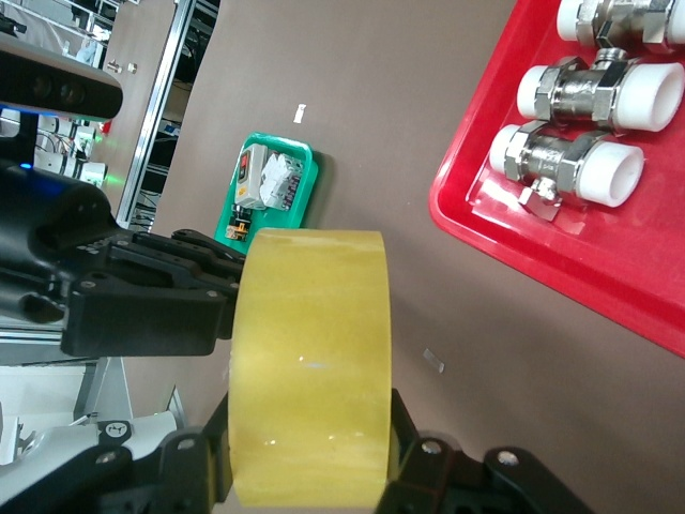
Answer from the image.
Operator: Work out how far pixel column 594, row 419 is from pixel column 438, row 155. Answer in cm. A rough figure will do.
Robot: ~28 cm
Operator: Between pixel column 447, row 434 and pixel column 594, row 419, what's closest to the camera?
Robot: pixel column 594, row 419
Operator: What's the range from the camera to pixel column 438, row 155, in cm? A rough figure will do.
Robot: ~45 cm
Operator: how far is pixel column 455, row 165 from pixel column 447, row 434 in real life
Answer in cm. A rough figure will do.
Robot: ~25 cm
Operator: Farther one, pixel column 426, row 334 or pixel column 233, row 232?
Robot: pixel column 233, row 232
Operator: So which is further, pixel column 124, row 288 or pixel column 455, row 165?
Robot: pixel column 455, row 165
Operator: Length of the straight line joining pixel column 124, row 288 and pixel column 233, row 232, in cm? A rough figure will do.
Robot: ~60 cm
